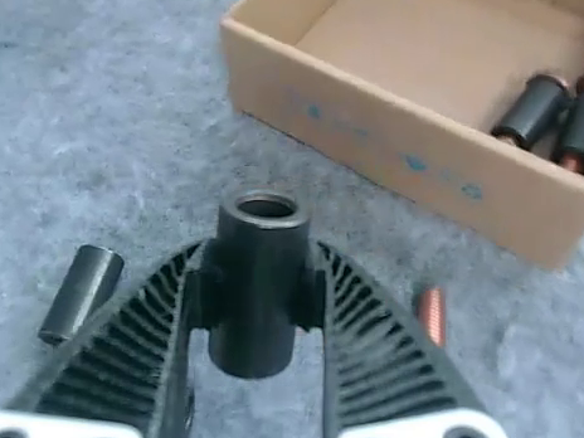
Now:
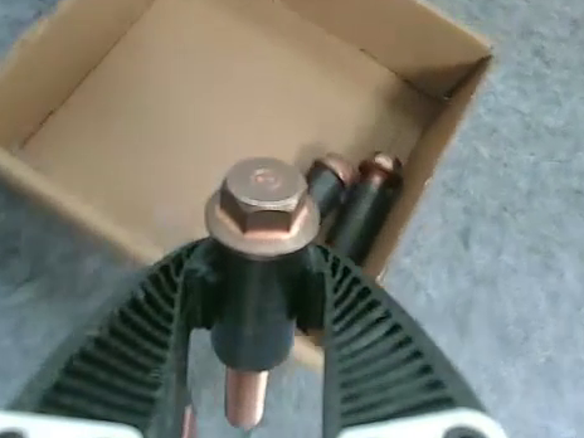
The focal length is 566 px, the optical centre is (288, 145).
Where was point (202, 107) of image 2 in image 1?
[408, 52]
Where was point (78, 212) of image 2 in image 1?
[332, 71]
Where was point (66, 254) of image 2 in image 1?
[300, 161]
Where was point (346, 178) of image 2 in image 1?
[569, 87]
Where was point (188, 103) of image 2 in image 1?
[394, 50]
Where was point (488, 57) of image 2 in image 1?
out of view
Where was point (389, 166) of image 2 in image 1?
out of view
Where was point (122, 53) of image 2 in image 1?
[333, 18]
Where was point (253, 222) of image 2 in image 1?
moved
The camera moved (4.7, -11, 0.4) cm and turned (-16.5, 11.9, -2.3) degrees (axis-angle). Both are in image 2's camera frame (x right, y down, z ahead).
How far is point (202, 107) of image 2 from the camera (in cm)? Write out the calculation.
Match in image 1: (408, 52)
Lens distortion: small
Corrected for the turn = (408, 52) rotated by (16.5, -11.9, 2.3) degrees = (301, -122)
Parallax in y = -122 − 107 = -229 px
Pixels from centre = -122 − 145 = -267 px
Depth = (focal length × move down − pixels from centre × move ahead) / parallax = (566 × (-11) − (-267) × 0.4) / (-229) = (-6226 − (-106.8)) / (-229) = -6119.2 / (-229) = 26.7 cm
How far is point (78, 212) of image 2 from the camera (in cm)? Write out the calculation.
Match in image 1: (332, 71)
Lens distortion: small
Corrected for the turn = (332, 71) rotated by (16.5, -11.9, 2.3) degrees = (219, -108)
Parallax in y = -108 − 212 = -320 px
Pixels from centre = -108 − 145 = -253 px
Depth = (focal length × move down − pixels from centre × move ahead) / parallax = (566 × (-11) − (-253) × 0.4) / (-320) = (-6226 − (-101.2)) / (-320) = -6124.8 / (-320) = 19.1 cm
